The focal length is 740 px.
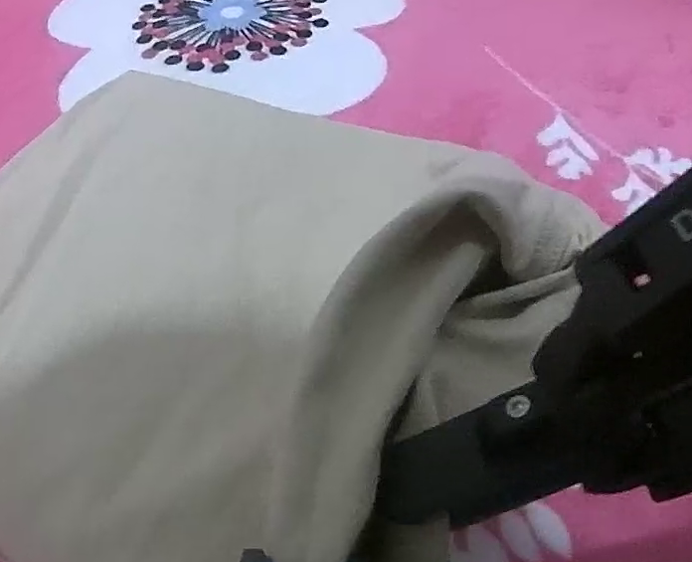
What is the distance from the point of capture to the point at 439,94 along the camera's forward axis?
0.380m

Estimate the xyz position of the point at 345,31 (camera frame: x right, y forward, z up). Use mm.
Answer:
(1, 418, 145)

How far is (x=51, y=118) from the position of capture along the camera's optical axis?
0.365m

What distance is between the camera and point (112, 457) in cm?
19.1

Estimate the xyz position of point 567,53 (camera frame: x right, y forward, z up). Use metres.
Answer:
(0.129, 0.415, 0.137)

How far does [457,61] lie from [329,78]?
0.073 m

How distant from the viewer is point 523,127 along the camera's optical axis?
14.32 inches

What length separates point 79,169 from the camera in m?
0.277

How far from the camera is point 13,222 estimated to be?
256 mm

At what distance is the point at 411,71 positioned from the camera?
1.292ft

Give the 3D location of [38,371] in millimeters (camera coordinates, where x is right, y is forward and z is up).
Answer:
(-90, 205, -24)

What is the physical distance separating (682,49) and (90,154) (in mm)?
360

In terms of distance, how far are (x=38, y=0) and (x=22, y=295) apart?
301mm

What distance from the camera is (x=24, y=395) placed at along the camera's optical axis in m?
0.201

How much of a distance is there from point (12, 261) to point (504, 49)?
296mm

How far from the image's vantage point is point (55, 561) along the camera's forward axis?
0.590ft
